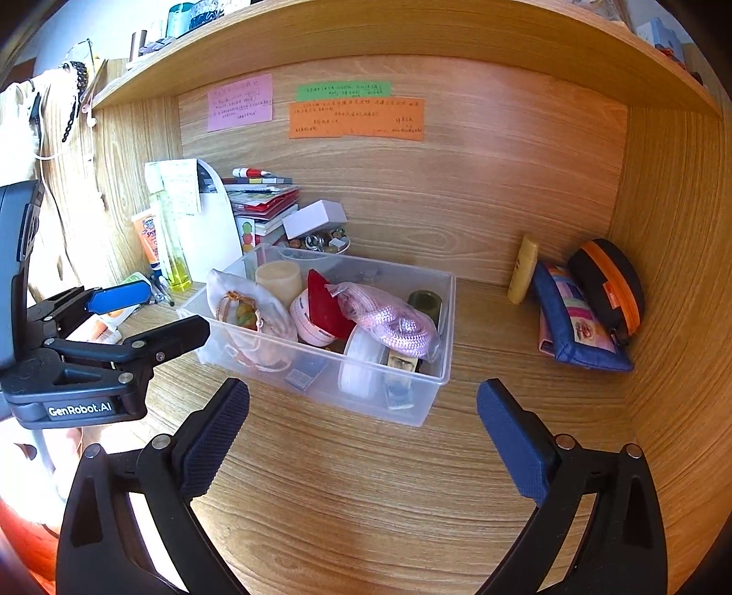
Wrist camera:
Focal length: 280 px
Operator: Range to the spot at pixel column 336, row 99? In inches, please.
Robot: 13.1
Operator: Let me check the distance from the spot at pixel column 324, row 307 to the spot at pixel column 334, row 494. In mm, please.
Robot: 170
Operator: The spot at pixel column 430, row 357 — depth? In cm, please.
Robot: 21.6
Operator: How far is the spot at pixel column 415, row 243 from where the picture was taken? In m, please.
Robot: 0.433
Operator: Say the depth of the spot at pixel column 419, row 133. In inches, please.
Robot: 13.3
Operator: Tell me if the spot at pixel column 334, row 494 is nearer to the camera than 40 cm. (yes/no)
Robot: Yes
